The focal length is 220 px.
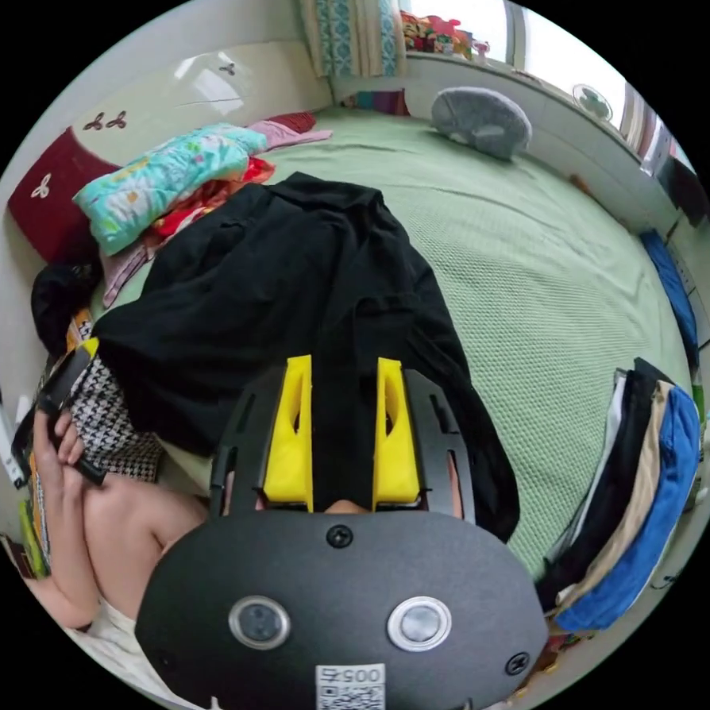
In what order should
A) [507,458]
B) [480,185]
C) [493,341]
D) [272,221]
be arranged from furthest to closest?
[480,185]
[272,221]
[493,341]
[507,458]

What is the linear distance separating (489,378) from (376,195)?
0.267 m

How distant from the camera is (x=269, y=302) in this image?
210 millimetres

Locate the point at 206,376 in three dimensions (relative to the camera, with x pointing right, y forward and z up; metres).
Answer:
(-0.148, 0.190, -0.020)

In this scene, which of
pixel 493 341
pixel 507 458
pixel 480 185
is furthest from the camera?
pixel 480 185

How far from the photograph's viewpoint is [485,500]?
154mm

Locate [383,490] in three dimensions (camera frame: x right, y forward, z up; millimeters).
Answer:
(9, 59, -41)

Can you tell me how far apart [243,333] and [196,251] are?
182mm

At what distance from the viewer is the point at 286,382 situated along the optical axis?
0.095 metres

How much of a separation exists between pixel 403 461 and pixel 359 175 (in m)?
0.512

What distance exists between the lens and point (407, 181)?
35.9 centimetres

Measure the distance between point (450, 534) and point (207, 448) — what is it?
0.241 m

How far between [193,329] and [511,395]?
1.072 feet

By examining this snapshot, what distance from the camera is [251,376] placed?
208 millimetres

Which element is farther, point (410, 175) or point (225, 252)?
point (410, 175)

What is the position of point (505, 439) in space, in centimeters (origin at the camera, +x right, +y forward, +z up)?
(15.0, 18.0, -8.1)

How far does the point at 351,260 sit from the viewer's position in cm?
23.6

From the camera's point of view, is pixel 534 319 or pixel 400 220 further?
pixel 400 220

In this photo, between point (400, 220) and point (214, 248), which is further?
point (400, 220)

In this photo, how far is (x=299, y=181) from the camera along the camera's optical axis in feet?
0.941

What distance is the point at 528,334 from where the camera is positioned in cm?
22.0

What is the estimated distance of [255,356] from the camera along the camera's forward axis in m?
0.208

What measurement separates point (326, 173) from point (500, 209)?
37.2 cm
